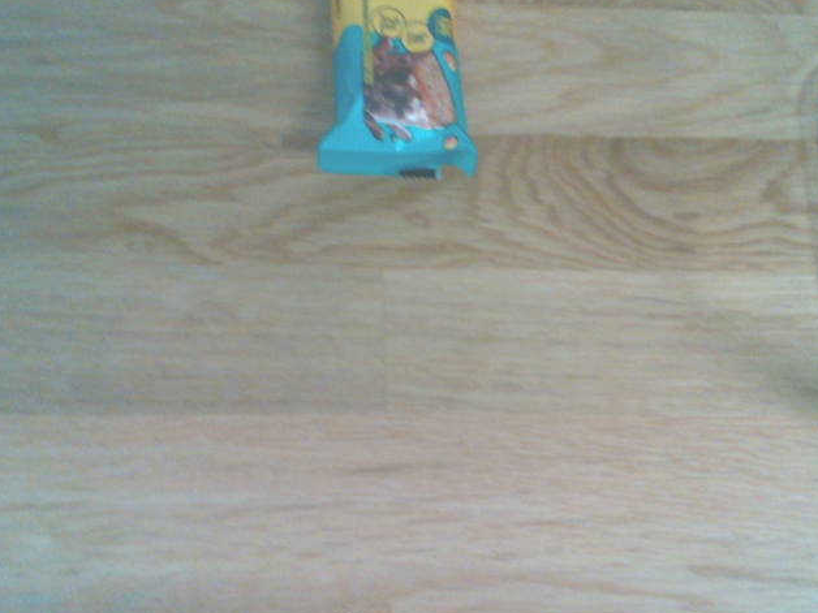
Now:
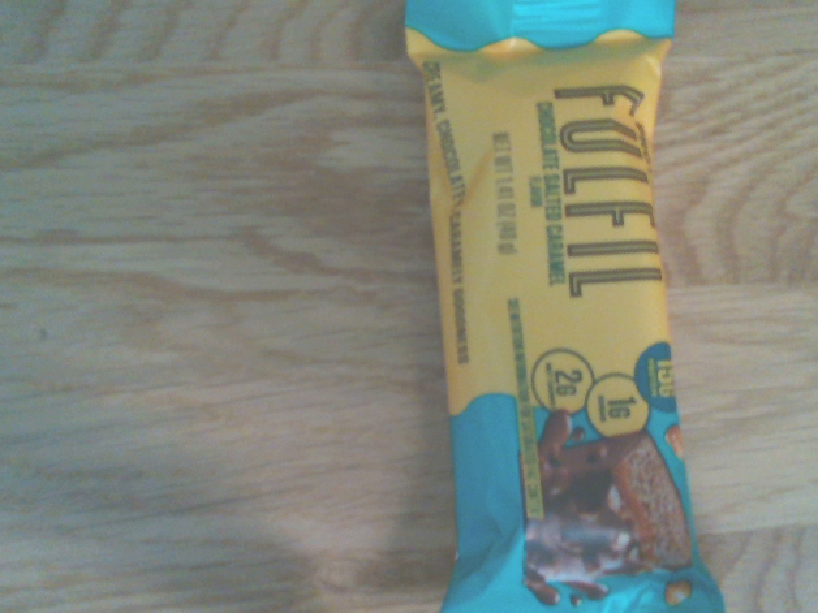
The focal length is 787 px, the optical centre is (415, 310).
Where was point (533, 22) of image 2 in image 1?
out of view
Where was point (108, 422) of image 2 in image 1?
[149, 52]
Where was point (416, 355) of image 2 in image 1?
[319, 31]
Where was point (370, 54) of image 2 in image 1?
out of view
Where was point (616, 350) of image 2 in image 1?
[418, 9]
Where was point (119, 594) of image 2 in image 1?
[151, 138]
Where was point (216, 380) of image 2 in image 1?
[208, 36]
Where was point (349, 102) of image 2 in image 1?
out of view
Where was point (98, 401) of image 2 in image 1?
[144, 41]
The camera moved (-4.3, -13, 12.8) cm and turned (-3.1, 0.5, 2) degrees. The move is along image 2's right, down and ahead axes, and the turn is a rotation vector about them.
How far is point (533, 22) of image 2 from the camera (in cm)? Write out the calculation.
In image 1: out of view, so can't triangulate
Depth by eye ≈ 16.3 cm
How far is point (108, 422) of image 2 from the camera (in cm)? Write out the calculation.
In image 1: (149, 52)
Lens distortion: small
With the camera's turn undone = (149, 52) rotated by (3.1, -0.5, -2) degrees = (126, 13)
Disparity in y = 13 - 422 = -409 px
Pixels from centre = 13 - 310 = -297 px
Depth = (focal length * move down - pixels from centre * move ahead) / disparity = (787 * (-13) - (-297) * 12.8) / (-409) = (-10231 - (-3801.6)) / (-409) = -6429.4 / (-409) = 15.7 cm
